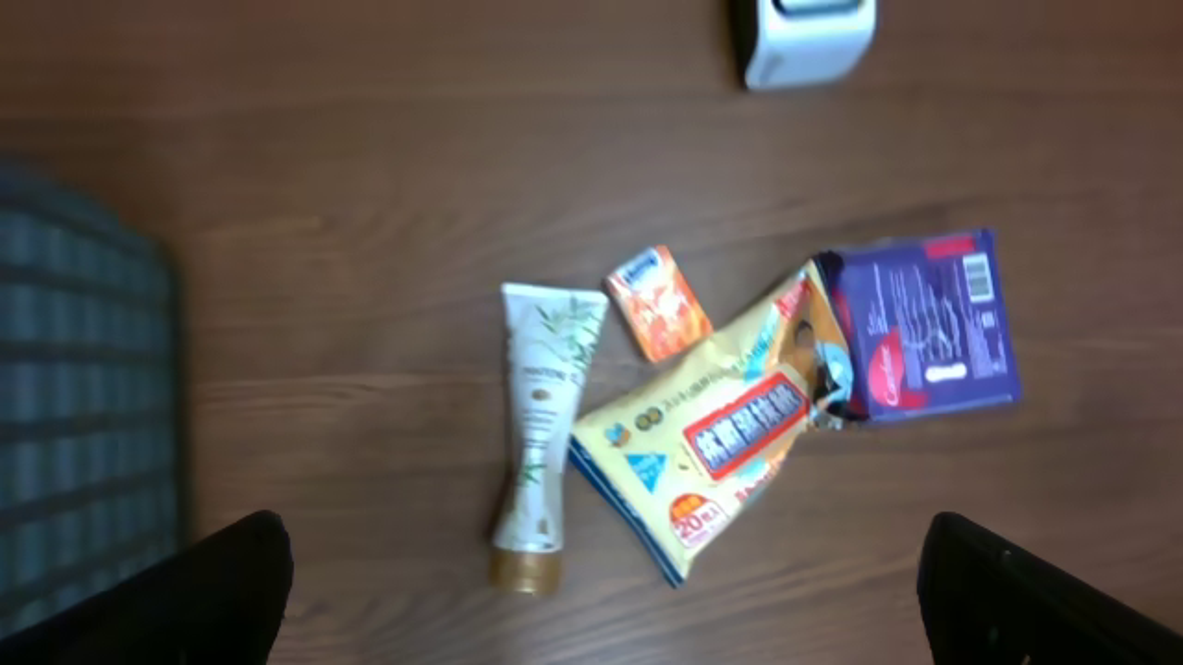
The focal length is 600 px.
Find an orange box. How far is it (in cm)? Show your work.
Location: (651, 292)
Opposite edges: (632, 260), (683, 348)
Span in pixels = √((683 - 632)² + (348 - 260)²) = 102 px
Real span ≈ 7.5 cm
Depth = focal length × real span / span in pixels = 600 × 7.5 / 102 = 44.1 cm
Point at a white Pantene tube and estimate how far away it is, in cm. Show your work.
Location: (551, 314)
Opposite edges: (542, 594), (554, 289)
Span in pixels = √((554 - 542)² + (594 - 289)²) = 305 px
Real span ≈ 21.3 cm
Depth = focal length × real span / span in pixels = 600 × 21.3 / 305 = 41.9 cm
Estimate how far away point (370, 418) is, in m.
0.443
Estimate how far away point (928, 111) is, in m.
0.497
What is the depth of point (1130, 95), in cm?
51.3
